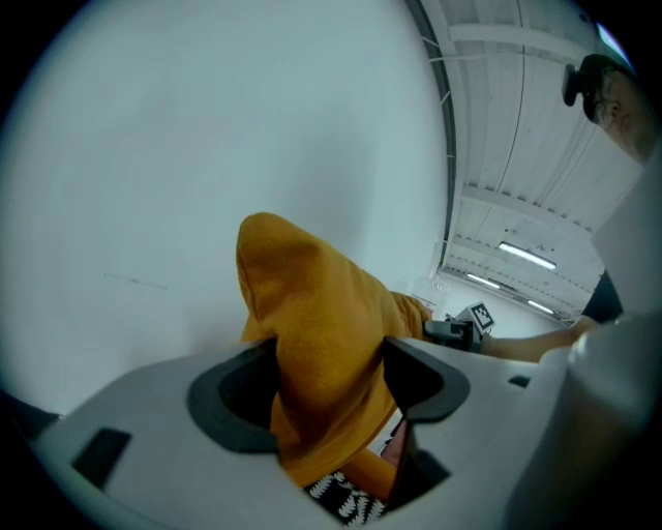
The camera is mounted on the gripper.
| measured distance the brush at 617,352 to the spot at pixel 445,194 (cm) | no brush visible |
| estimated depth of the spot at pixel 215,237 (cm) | 19.1 |
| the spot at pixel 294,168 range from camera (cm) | 24.3 |
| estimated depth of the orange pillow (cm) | 6.5 |
